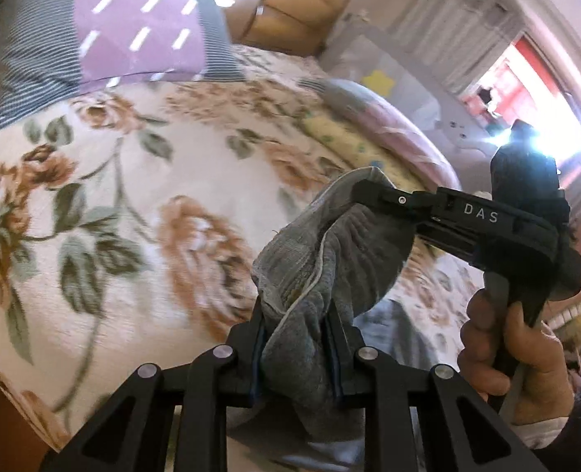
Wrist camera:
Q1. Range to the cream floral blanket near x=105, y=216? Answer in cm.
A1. Estimated at 20.2 cm.

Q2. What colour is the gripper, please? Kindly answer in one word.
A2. Black

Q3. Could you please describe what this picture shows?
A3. A black gripper holds a bunched-up grey piece of fabric over a bed with a cream floral cover, while a person's hand grips a black handle on the right.

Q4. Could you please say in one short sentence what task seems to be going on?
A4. A piece of grey fabric seems to be being picked up or moved on a bed.

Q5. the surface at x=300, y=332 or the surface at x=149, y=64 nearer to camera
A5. The surface at x=300, y=332, by the look of it.

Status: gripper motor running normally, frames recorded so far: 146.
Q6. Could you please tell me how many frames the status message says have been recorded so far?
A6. The status message says 146 frames have been recorded so far.

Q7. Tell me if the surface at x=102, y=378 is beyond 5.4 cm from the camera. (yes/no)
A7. yes

